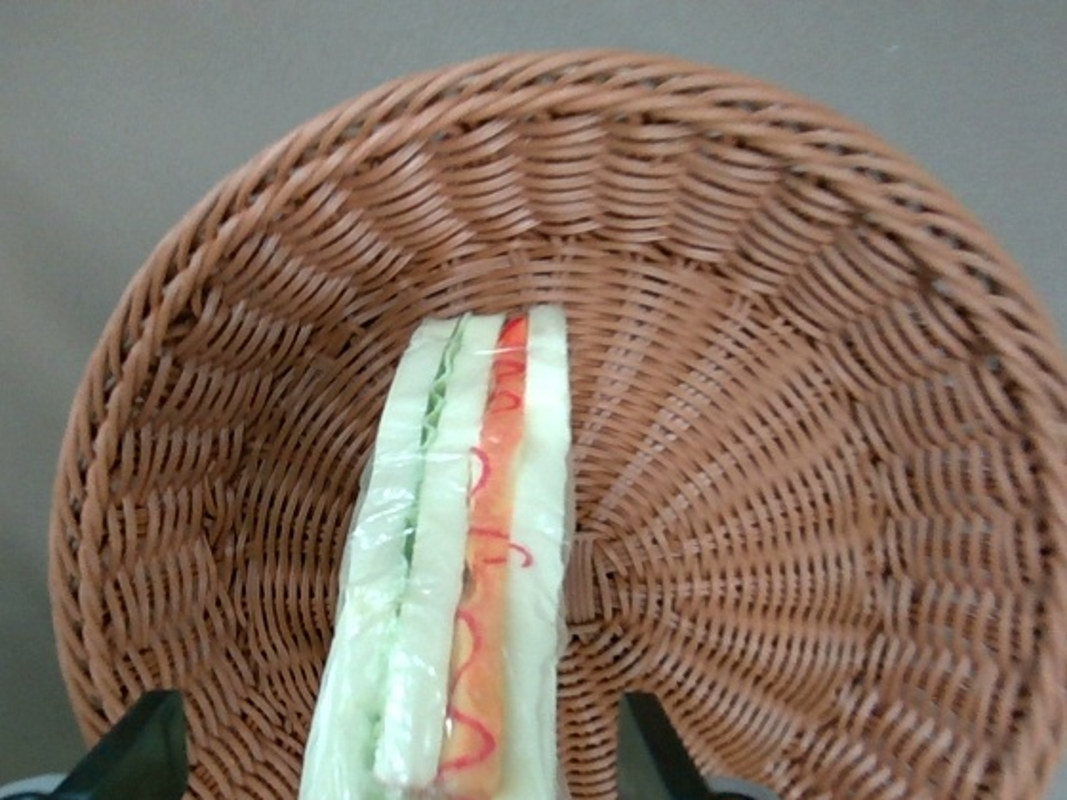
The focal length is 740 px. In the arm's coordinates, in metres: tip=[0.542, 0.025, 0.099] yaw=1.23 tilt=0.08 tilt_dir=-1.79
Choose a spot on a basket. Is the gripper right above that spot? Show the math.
Basket: pixel (820, 395)
Spot straight below the gripper: (407, 703)
Error right in the image ≈ 0.120 m
Error up in the image ≈ 0.060 m
Image right, in the arm's axes = (cos(yaw), sin(yaw)) = (cos(1.23), sin(1.23)) = (0.334, 0.942)
Image up, in the arm's axes = (-sin(yaw), cos(yaw)) = (-0.942, 0.334)
Move = error right × image right + error up × image up = 0.120 × (0.334, 0.942) + 0.060 × (-0.942, 0.334) = (-0.016, 0.133) m
Target = tip + move = (0.542, 0.025) + (-0.016, 0.133) = (0.526, 0.158) m
Length of the move = √((-0.016)² + 0.133²) = 0.134 m
Lined up (within 0.02 m)? 0.134 ≥ 0.02, so no
